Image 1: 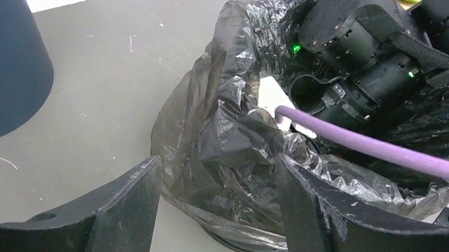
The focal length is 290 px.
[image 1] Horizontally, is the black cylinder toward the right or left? left
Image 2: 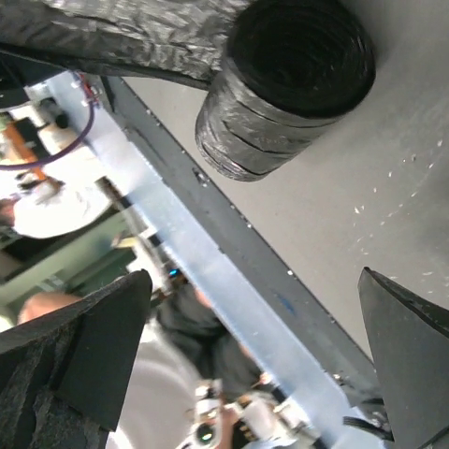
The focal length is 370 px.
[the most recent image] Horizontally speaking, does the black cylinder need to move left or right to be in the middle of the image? left
